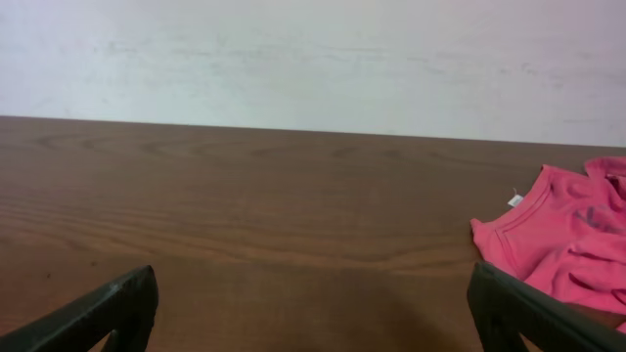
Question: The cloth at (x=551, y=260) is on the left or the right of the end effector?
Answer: Right.

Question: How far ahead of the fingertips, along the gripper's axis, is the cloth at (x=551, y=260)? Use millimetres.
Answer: 156 mm.

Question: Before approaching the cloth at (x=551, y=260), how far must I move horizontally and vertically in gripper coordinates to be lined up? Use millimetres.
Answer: 217 mm right, then 117 mm down.

